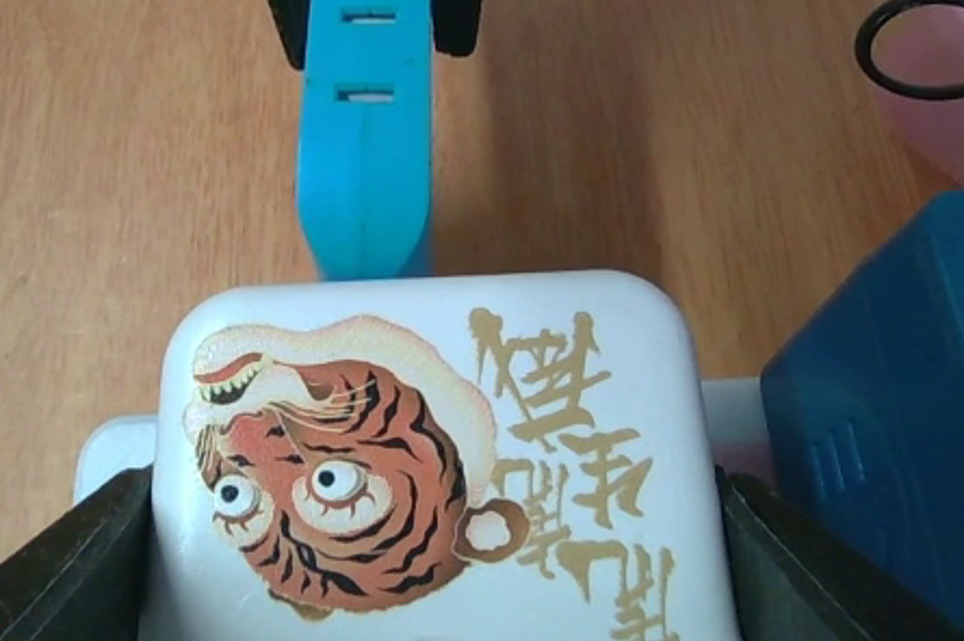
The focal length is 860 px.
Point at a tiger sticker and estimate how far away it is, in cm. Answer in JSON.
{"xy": [339, 436], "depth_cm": 8.3}
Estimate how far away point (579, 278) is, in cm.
9.0
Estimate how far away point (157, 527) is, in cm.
8.4
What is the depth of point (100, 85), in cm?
21.2
